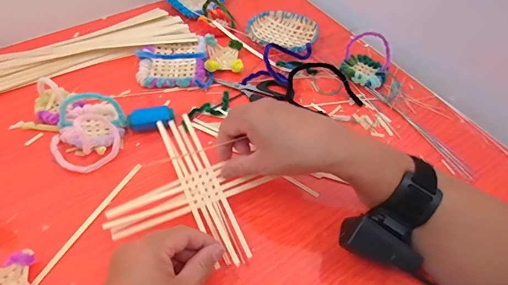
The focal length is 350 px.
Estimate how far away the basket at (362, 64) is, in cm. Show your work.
Edge pixels: (376, 32), (359, 84)
Physical size ≈ 7.7 cm
Apparent size = √((376 - 359)² + (84 - 32)²) = 55 px
Depth = focal length × physical size / apparent size = 350 × 7.7 / 55 = 49.0 cm
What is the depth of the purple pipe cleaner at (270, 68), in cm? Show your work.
Edge pixels: (240, 82), (311, 44)
Physical size ≈ 11.2 cm
Apparent size = √((311 - 240)² + (82 - 44)²) = 81 px
Depth = focal length × physical size / apparent size = 350 × 11.2 / 81 = 48.4 cm
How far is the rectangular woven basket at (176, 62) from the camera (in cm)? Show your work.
Edge pixels: (135, 74), (211, 74)
Physical size ≈ 10.5 cm
Apparent size = 211 - 135 = 76 px
Depth = focal length × physical size / apparent size = 350 × 10.5 / 76 = 48.4 cm
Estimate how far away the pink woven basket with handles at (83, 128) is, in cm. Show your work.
Edge pixels: (88, 92), (88, 173)
Physical size ≈ 9.2 cm
Apparent size = 173 - 92 = 81 px
Depth = focal length × physical size / apparent size = 350 × 9.2 / 81 = 39.8 cm
